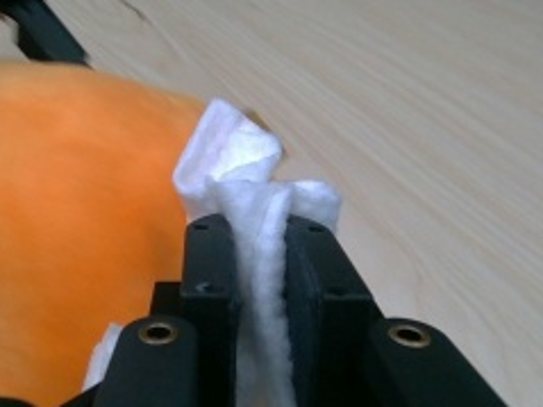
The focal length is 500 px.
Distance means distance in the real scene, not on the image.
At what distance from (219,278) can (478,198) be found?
8.38 inches

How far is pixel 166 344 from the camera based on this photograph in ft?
0.210

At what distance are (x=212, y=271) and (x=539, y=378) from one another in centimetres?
16.7

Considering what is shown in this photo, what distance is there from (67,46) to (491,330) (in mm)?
190

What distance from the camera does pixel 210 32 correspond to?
351mm

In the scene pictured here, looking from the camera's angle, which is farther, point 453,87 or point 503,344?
point 453,87

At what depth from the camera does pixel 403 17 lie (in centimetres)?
38.7

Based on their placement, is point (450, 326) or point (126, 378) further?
point (450, 326)

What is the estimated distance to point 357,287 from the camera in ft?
0.247

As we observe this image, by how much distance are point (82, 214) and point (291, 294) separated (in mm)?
47

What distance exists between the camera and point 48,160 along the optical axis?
119 millimetres

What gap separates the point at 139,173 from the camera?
109 millimetres

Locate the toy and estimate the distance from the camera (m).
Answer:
(30, 228), 0.113 m

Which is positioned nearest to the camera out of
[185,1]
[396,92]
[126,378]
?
[126,378]

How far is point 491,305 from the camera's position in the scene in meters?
0.214

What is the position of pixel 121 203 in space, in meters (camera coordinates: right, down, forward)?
(-0.033, 0.000, 0.104)

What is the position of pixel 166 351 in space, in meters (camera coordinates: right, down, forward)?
(-0.014, 0.019, 0.063)

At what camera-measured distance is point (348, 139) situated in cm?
28.1

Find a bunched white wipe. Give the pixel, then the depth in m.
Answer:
[251,189], 0.104 m
